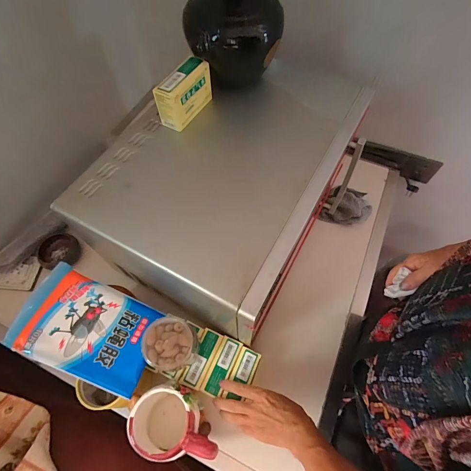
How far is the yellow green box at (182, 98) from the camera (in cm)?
49.1
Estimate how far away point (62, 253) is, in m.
0.669
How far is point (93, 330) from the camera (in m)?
0.475
